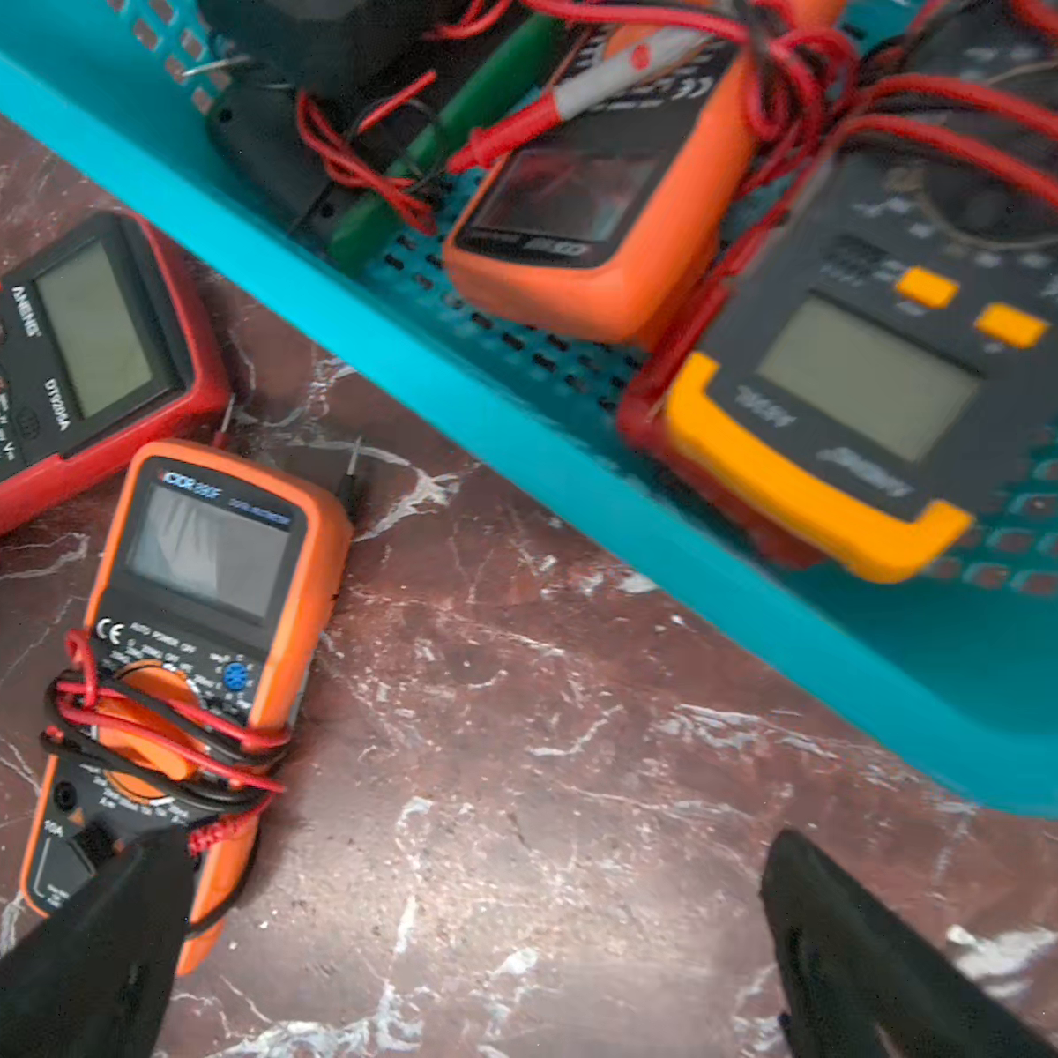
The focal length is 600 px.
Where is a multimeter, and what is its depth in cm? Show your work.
Pixel: (230, 538)
Edges: (93, 675), (285, 738)
Span in pixels = √((285 − 93)² + (738 − 675)²) = 202 px
Real span ≈ 7.0 cm
Distance from the camera = focal length × real span ÷ span in pixels = 600 × 7.0 ÷ 202 = 20.8 cm
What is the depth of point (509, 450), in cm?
13.1
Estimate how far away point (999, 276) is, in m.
0.124
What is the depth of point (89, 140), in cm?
15.5
